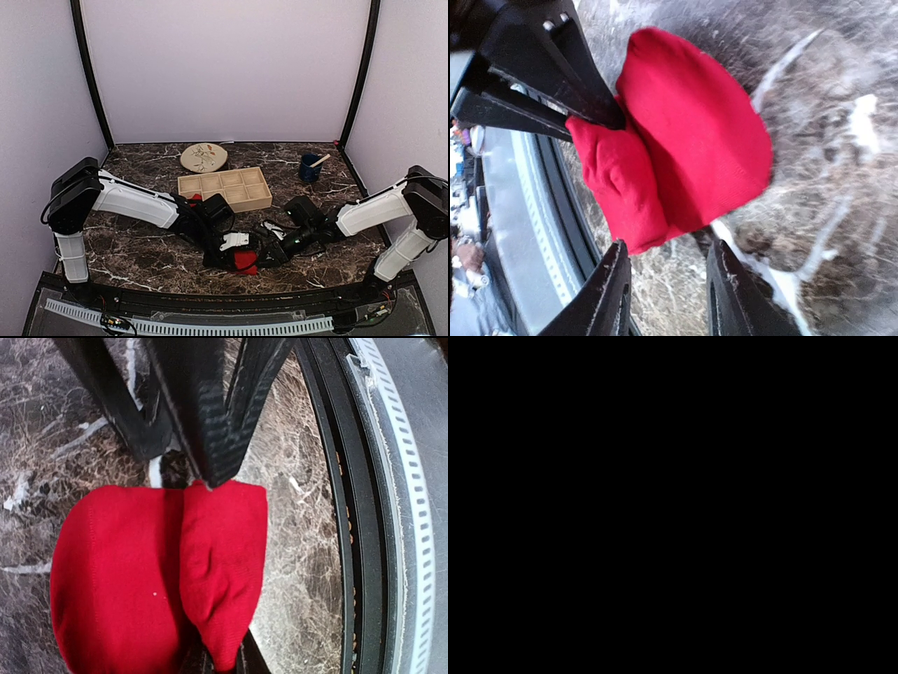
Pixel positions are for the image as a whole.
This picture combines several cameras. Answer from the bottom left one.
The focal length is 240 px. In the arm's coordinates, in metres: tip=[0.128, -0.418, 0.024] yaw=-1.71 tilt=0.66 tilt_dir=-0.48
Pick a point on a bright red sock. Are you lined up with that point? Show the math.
Bright red sock: at (126, 576)
Where the gripper would land if lowered vertically: (216, 623)
Error right in the image ≈ -0.038 m
Error up in the image ≈ 0.024 m
Image right, in the arm's axes = (cos(yaw), sin(yaw)) = (cos(-1.71), sin(-1.71)) = (-0.139, -0.990)
Image up, in the arm's axes = (-sin(yaw), cos(yaw)) = (0.990, -0.139)
Move = error right × image right + error up × image up = -0.038 × (-0.139, -0.990) + 0.024 × (0.990, -0.139) = (0.029, 0.034) m
Goal = tip + move = (0.128, -0.418) + (0.029, 0.034) = (0.157, -0.384) m
Length of the move = √(0.029² + 0.034²) = 0.045 m
Lined up (within 0.02 m)? 0.045 ≥ 0.02, so no
